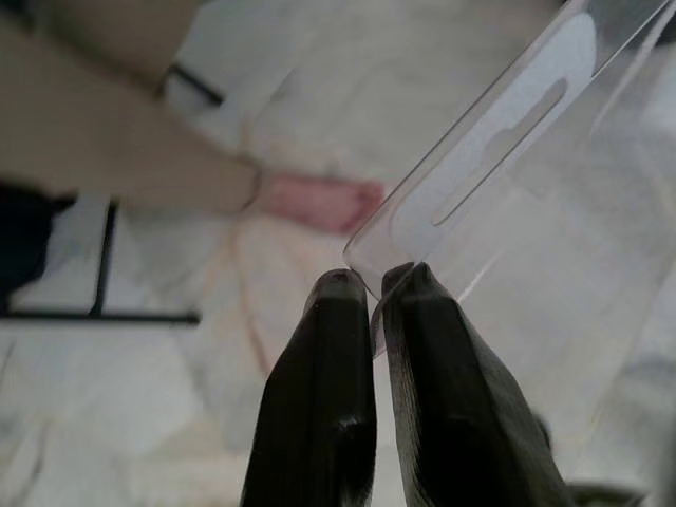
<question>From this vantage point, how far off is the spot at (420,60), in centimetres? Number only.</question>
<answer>80</answer>
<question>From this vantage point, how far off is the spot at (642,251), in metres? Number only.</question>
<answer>0.64</answer>
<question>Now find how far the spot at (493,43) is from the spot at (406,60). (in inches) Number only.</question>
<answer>6</answer>
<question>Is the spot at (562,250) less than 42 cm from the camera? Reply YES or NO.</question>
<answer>NO</answer>
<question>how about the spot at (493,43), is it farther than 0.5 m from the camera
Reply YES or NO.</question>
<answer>YES</answer>
